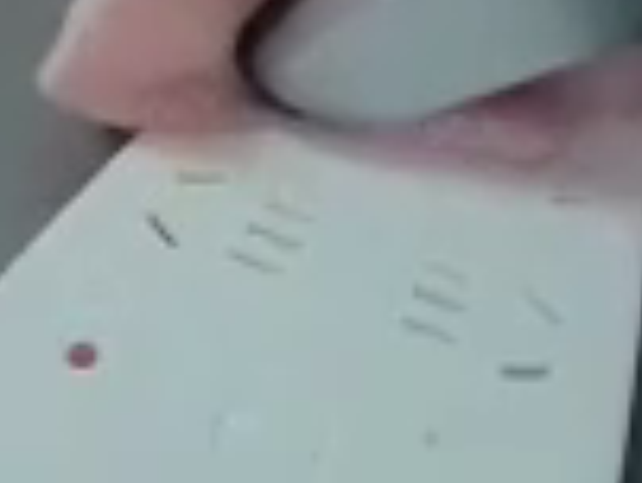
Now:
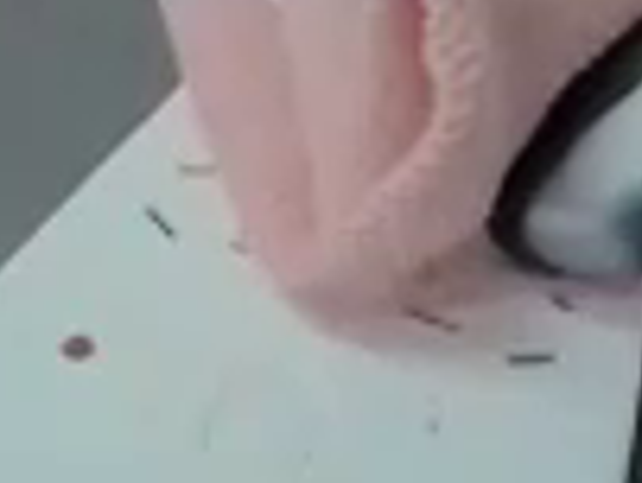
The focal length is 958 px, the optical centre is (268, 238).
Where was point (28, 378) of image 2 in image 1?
[31, 384]
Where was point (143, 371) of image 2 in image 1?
[145, 379]
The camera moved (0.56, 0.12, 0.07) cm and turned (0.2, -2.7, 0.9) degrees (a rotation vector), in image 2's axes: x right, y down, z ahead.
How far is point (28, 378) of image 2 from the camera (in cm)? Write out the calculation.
Match in image 1: (31, 384)
Lens distortion: small
Without the rotation = (31, 384) rotated by (-0.2, 2.7, -0.9) degrees = (81, 389)
Disparity in x = 81 - 28 = 53 px
Pixels from centre = 81 - 268 = -187 px
Depth = (focal length * move right - pixels from centre * move ahead) / disparity = (958 * 0.56 - (-187) * 0.07) / 53 = (536.48 - (-13.09)) / 53 = 549.57 / 53 = 10.4 cm
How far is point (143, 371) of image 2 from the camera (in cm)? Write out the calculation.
Match in image 1: (145, 379)
Lens distortion: small
Without the rotation = (145, 379) rotated by (-0.2, 2.7, -0.9) degrees = (193, 383)
Disparity in x = 193 - 143 = 50 px
Pixels from centre = 193 - 268 = -75 px
Depth = (focal length * move right - pixels from centre * move ahead) / disparity = (958 * 0.56 - (-75) * 0.07) / 50 = (536.48 - (-5.25)) / 50 = 541.73 / 50 = 10.8 cm
